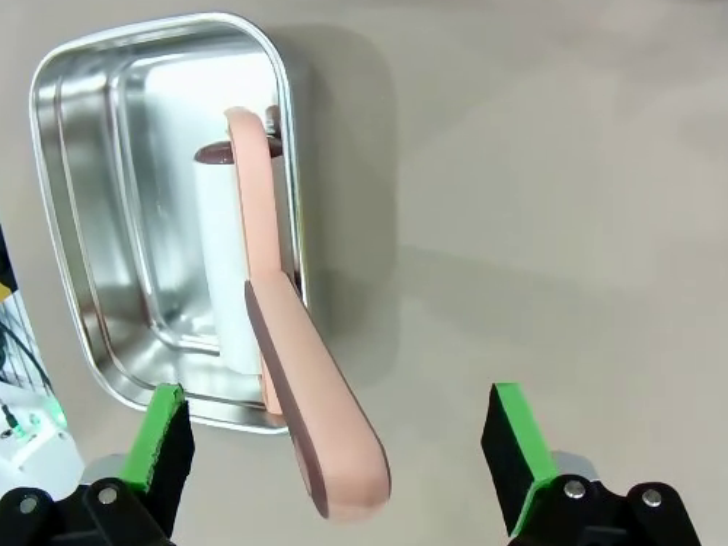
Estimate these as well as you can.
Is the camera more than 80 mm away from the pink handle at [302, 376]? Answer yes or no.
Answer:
yes
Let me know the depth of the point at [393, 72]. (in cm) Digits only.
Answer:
21.4
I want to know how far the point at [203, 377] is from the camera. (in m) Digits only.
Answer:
0.270
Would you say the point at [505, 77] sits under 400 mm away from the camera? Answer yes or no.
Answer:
yes
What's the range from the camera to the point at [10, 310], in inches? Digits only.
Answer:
21.4
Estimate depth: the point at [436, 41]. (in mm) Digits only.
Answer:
205
